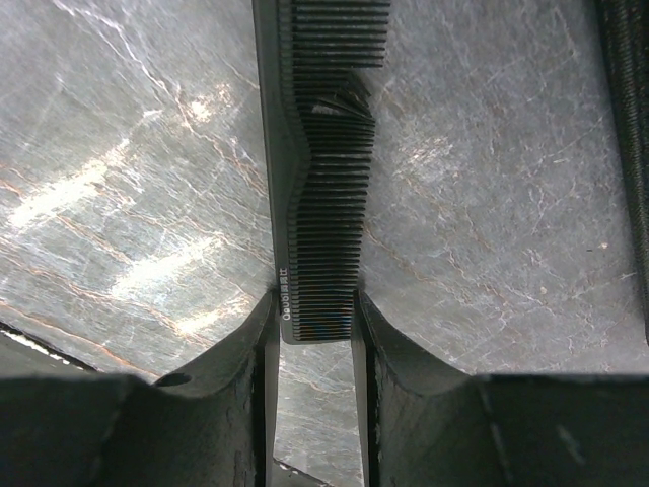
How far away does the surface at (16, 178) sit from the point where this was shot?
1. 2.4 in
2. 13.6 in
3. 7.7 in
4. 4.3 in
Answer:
4. 4.3 in
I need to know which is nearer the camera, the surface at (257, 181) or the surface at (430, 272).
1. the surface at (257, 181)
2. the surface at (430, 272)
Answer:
1. the surface at (257, 181)
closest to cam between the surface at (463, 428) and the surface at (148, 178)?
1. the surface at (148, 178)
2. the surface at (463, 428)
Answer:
2. the surface at (463, 428)
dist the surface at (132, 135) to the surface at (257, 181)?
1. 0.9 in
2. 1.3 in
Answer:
2. 1.3 in
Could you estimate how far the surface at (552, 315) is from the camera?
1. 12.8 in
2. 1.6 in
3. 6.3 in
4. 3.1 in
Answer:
3. 6.3 in
